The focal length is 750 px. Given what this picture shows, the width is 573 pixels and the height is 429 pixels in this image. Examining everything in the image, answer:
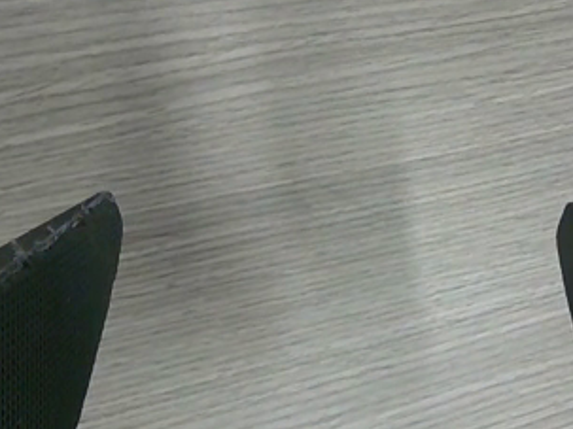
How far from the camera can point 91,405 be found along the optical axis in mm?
217

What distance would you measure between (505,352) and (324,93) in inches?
4.03

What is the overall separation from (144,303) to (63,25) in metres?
0.081

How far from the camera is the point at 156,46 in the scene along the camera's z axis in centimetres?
21.4

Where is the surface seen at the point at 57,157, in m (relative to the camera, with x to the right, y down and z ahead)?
(-0.063, -0.016, 0.211)

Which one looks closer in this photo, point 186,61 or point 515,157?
point 186,61

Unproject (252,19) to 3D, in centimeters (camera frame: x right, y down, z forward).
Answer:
(-1.0, -5.8, 21.9)

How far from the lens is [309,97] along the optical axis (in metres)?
0.224

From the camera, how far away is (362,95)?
0.227 metres

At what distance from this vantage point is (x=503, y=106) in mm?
237

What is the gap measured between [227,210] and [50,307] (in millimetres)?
104

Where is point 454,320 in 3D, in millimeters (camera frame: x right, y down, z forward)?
(54, 33, 237)

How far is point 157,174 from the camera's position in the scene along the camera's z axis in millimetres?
217

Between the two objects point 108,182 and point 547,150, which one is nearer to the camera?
point 108,182

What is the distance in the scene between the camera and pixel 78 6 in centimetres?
21.0

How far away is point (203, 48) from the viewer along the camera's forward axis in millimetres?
217

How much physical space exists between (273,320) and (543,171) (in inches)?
3.98

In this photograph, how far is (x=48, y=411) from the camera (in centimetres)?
12.1

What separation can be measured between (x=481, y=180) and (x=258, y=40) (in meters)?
0.084

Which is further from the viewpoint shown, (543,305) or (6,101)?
(543,305)

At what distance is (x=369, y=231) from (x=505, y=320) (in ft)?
0.181
